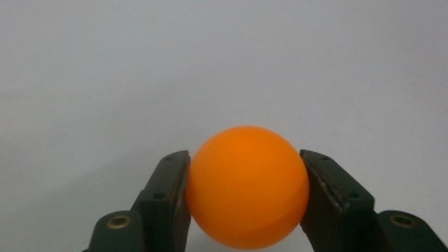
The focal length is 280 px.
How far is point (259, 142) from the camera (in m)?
0.08
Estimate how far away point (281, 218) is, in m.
0.08
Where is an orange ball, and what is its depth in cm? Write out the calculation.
Position in the image: (248, 178)
Opposite edges: (247, 126), (247, 248)
Size in pixels = 248 - 126 = 122 px
True size ~ 3.6 cm
Distance from the camera = focal length * true size / size in pixels = 280 * 3.6 / 122 = 8.3 cm
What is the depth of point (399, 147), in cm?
20.1
